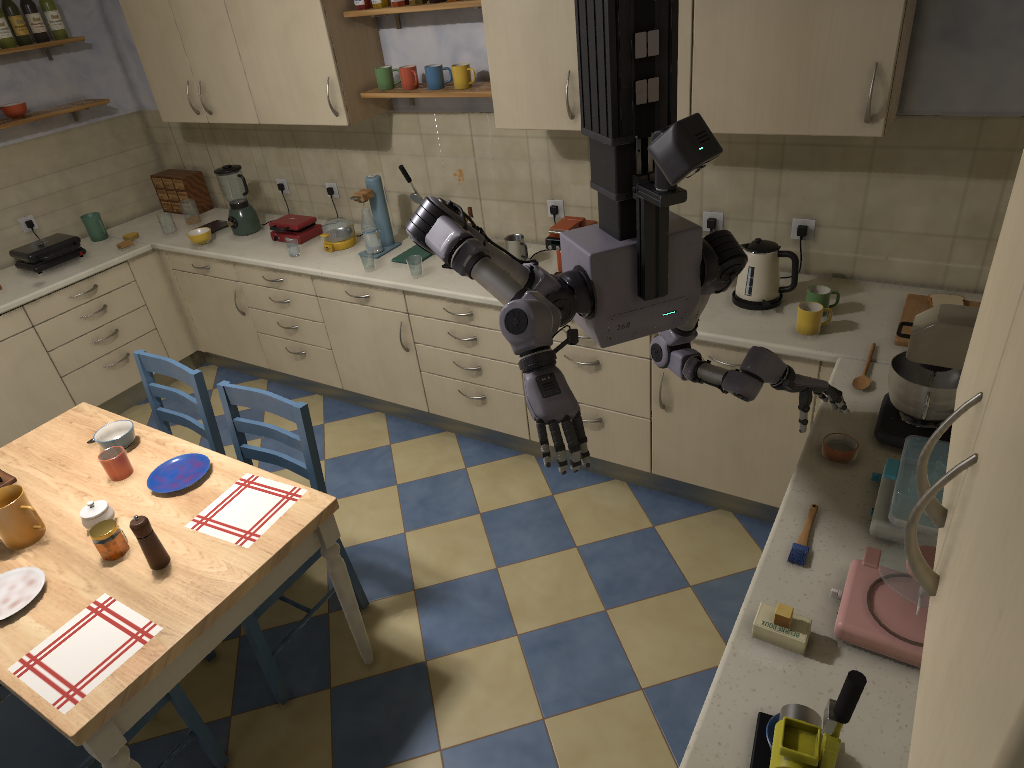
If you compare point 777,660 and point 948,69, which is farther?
point 948,69

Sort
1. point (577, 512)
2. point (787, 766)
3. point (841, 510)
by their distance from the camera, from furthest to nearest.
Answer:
point (577, 512) > point (841, 510) > point (787, 766)

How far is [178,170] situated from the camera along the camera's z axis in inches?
176.26

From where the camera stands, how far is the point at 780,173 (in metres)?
2.61

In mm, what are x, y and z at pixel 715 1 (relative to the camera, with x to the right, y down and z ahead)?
(630, -1184, 2144)

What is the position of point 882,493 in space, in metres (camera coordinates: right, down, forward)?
(0.869, 0.257, 1.625)

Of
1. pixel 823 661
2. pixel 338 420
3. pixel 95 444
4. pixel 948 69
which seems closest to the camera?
pixel 823 661

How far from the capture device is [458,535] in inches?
117.54

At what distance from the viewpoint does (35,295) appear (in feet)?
11.69

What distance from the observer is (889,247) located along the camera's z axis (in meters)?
2.55

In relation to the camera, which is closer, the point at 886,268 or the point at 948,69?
the point at 948,69

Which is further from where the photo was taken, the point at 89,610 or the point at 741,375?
the point at 89,610

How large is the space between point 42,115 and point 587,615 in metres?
3.85

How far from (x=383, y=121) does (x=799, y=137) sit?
197.5 centimetres

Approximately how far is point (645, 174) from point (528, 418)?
1846 mm

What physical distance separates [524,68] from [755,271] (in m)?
1.14

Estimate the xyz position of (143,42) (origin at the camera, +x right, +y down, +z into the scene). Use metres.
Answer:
(-1.912, -1.772, 3.593)

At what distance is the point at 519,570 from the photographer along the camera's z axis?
2.78 metres

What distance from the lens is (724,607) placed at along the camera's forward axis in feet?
8.28

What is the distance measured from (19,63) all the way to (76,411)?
2.38 metres

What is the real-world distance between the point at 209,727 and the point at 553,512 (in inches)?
59.69

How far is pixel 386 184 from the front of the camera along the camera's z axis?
3.66 meters

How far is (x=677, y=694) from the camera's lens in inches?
88.93
